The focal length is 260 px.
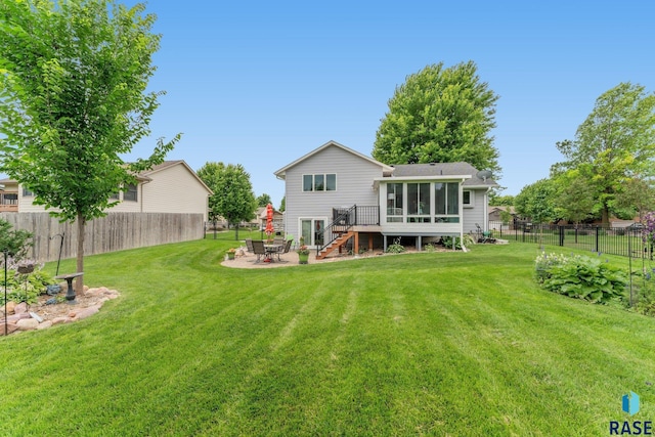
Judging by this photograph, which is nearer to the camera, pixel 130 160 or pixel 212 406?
pixel 212 406

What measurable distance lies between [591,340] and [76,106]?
31.9 feet

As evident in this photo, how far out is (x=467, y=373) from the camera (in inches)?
113

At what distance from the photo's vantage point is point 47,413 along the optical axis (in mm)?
2410

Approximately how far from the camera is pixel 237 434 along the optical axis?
7.06 feet

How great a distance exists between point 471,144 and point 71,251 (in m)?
29.6

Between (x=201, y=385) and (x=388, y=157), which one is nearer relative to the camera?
(x=201, y=385)

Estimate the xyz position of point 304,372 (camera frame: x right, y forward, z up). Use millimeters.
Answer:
(-265, 2977, -1770)

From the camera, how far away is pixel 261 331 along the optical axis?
13.5 feet

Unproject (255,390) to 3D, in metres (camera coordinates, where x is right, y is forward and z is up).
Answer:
(-0.75, 2.68, -1.79)

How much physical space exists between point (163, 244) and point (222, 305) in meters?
14.2

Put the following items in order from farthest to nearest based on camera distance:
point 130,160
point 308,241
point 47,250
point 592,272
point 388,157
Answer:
point 388,157 > point 308,241 > point 47,250 > point 130,160 > point 592,272

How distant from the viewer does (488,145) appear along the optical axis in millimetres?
27562

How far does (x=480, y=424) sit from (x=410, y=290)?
12.8ft

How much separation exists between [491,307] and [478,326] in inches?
41.1

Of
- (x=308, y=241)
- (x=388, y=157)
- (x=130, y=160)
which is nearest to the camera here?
(x=130, y=160)

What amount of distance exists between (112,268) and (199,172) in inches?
1259

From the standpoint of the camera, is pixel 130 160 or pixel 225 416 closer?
pixel 225 416

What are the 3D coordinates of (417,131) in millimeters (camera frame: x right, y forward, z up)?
(8838, 25484, 8585)

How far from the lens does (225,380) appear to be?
112 inches

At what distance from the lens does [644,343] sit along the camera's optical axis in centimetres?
349

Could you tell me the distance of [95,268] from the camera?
895 centimetres

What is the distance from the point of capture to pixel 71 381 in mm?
2895
